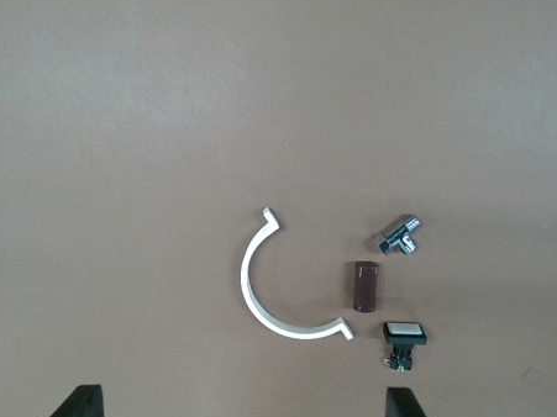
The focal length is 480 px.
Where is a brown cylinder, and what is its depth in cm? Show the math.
Location: (364, 278)
Edge pixels: (364, 312), (366, 262)
Span in pixels = √((366 - 364)² + (312 - 262)²) = 50 px
Physical span ≈ 6.5 cm
Distance from the camera = focal length × physical span / span in pixels = 480 × 6.5 / 50 = 62.4 cm
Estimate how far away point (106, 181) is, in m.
0.616
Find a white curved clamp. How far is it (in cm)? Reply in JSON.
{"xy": [337, 326], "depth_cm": 61.4}
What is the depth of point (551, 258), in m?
0.606
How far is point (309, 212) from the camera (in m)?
0.610
